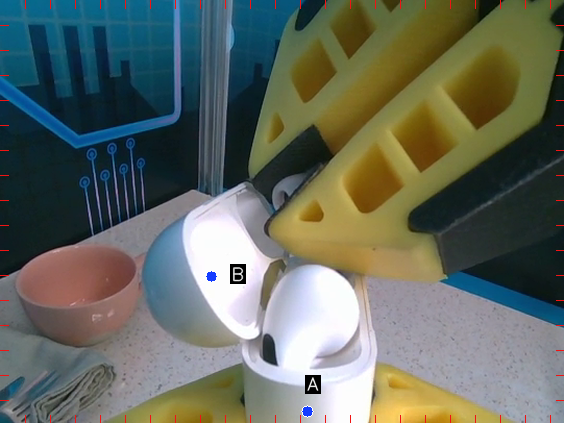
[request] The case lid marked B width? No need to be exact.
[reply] 3 cm
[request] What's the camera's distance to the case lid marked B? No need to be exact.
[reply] 7 cm
